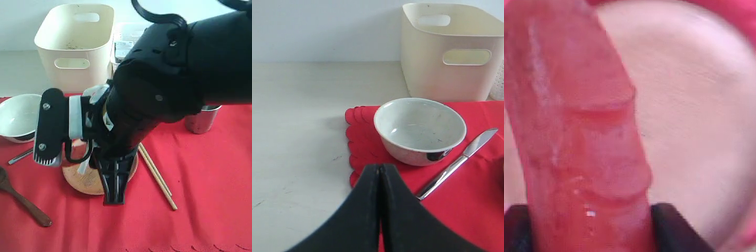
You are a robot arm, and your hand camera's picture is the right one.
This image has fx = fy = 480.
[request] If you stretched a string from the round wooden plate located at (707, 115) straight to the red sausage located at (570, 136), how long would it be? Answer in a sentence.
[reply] The red sausage located at (570, 136) lies at a distance from the round wooden plate located at (707, 115) of about 17.4 centimetres.
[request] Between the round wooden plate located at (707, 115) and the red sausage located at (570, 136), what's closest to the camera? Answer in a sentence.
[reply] Out of the round wooden plate located at (707, 115) and the red sausage located at (570, 136), closest to the camera is the red sausage.
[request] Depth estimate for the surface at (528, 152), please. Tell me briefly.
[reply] The depth of the surface at (528, 152) is 10.2 centimetres.
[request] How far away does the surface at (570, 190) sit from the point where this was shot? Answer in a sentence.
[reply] The photo places the surface at (570, 190) at a depth of 9.6 centimetres.
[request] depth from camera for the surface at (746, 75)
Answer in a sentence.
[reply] The photo places the surface at (746, 75) at a depth of 26.5 centimetres.
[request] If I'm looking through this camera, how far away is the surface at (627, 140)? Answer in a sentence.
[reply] Seen from the camera, the surface at (627, 140) lies at a depth of 10.3 centimetres.
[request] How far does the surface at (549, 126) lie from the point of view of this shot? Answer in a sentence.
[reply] The estimated depth of the surface at (549, 126) from the camera is 10.0 centimetres.
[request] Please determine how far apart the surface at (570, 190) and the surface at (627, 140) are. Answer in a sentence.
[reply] The surface at (570, 190) and the surface at (627, 140) are 1.6 centimetres apart.
